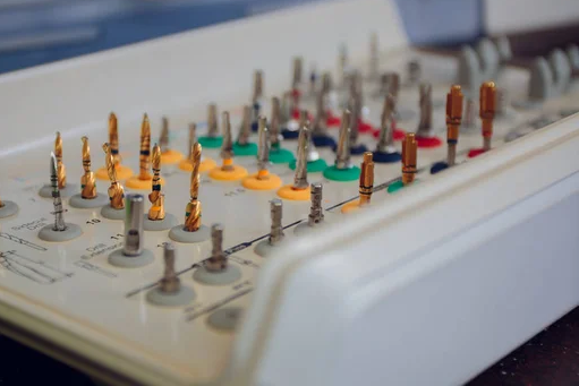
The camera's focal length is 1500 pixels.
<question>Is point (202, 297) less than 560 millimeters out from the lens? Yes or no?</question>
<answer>yes</answer>
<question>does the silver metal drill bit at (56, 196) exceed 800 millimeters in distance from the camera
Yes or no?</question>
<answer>no</answer>
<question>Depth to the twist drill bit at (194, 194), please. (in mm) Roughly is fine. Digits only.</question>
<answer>337</answer>
